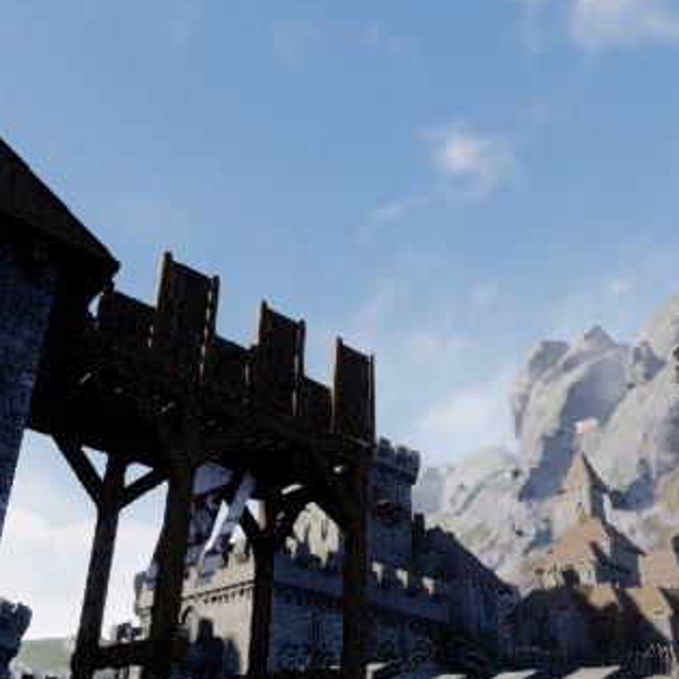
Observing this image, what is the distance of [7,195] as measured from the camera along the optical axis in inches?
327

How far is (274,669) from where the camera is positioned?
149 feet

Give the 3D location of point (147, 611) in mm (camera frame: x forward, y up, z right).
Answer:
(58576, -25144, -17771)

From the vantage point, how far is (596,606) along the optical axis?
67932mm

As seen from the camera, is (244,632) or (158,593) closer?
(158,593)

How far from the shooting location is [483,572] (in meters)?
65.6

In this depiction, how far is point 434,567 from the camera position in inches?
2560

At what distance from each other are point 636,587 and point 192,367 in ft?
235

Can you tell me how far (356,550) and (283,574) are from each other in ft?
128

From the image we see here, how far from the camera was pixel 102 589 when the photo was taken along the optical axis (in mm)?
11724

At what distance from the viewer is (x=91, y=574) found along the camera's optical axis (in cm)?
1176

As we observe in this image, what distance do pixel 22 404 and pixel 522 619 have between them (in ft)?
233

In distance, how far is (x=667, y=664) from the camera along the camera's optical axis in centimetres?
5862

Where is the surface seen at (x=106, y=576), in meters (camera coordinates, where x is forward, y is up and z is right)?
(11.90, -4.45, -4.38)

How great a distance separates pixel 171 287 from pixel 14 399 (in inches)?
196

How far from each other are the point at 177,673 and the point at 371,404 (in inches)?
1624

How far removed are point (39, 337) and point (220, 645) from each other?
153 feet

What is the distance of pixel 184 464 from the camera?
1072 centimetres

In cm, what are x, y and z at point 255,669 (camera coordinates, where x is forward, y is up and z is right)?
(1316, -682, -173)
